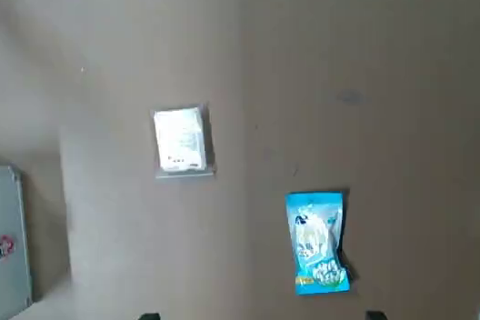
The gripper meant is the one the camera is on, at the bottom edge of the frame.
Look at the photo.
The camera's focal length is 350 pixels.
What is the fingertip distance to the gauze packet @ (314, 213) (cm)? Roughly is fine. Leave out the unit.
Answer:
44
